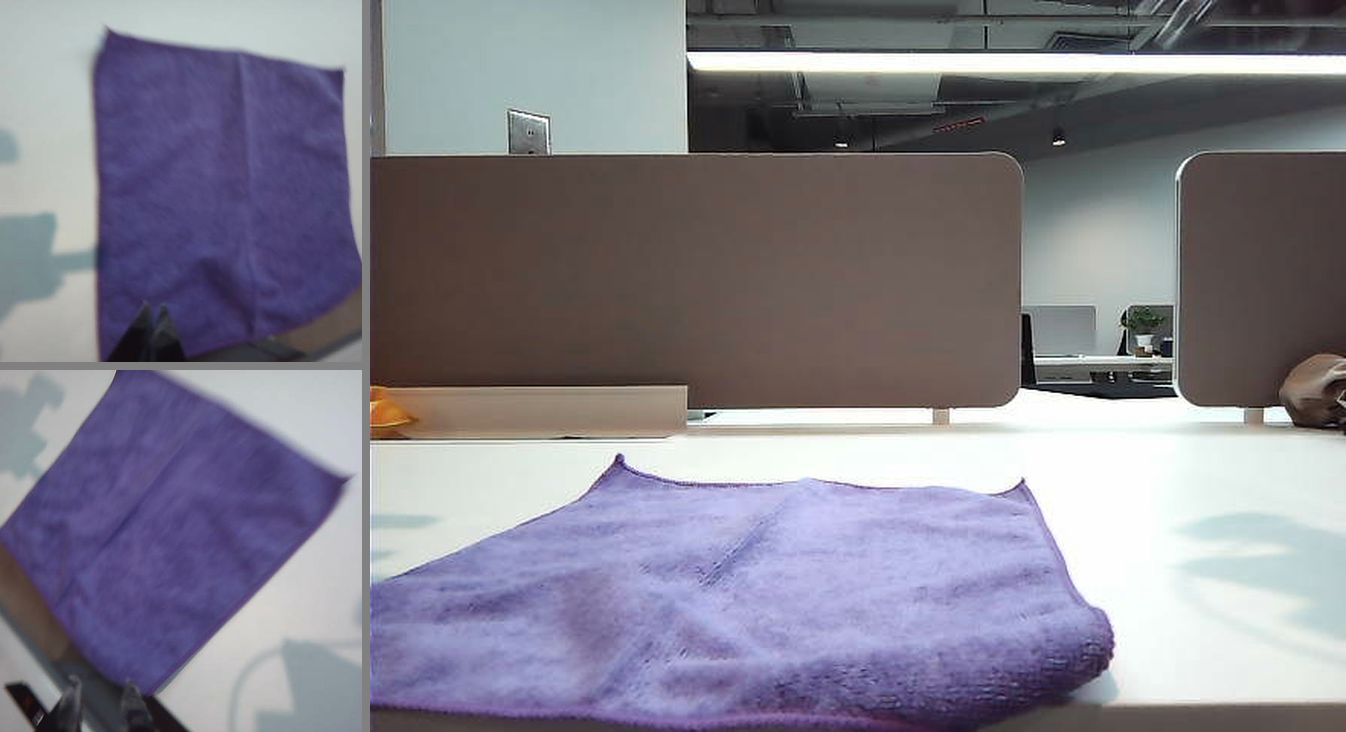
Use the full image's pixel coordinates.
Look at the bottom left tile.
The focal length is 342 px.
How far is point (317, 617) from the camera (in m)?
0.280
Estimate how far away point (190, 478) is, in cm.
36.2
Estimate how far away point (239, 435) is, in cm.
34.9
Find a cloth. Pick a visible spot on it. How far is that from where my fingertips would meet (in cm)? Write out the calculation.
Where the fingertips would meet: at (104, 683), depth ≈ 9.6 cm
Cloth: at (170, 537), depth ≈ 35.5 cm
Forward = object depth − fingertip depth = 35.5 − 9.6 = 25.9 cm
Right of the fingertips ≈ 4.4 cm
Down from the fingertips ≈ -5.1 cm
Straight-line distance = √(forward² + right² + down²) = √(25.9² + 4.4² + (-5.1)²) = 26.8 cm
